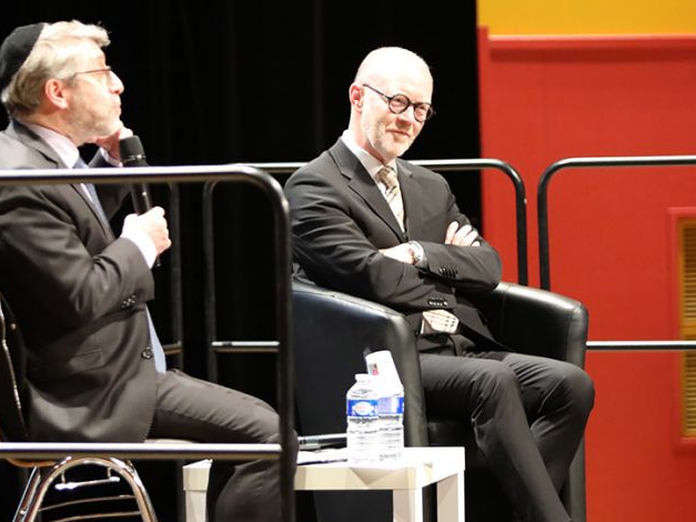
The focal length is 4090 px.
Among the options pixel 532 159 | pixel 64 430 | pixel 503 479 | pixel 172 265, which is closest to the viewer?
pixel 64 430

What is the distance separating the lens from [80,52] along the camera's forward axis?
6762mm

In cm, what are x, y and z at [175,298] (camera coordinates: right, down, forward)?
(-41, 9, 971)

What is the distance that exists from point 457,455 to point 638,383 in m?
4.58

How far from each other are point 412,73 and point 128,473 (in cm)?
177

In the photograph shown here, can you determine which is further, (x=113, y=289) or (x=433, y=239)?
(x=433, y=239)

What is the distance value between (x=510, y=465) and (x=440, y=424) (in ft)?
1.00

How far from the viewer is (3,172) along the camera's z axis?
19.1 feet

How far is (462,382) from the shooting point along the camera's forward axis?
25.8ft

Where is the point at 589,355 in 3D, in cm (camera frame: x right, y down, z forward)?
(72, 28, 1209)

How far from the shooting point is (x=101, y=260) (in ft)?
21.2

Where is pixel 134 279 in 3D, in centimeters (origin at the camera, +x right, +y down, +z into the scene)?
(-34, 3, 649)

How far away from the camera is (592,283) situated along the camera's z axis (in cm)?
1201

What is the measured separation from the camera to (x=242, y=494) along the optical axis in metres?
6.59

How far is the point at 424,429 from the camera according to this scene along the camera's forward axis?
7764 mm

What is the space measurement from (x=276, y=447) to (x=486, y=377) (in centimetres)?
236

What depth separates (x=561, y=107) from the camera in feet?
39.2

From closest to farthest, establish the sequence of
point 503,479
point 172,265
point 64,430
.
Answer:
point 64,430 → point 503,479 → point 172,265

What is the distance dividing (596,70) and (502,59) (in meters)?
0.28

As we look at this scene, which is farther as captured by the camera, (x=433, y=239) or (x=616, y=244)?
(x=616, y=244)

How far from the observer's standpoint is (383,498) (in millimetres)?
7898

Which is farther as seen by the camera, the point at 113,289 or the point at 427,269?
the point at 427,269

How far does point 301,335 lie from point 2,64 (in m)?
1.37
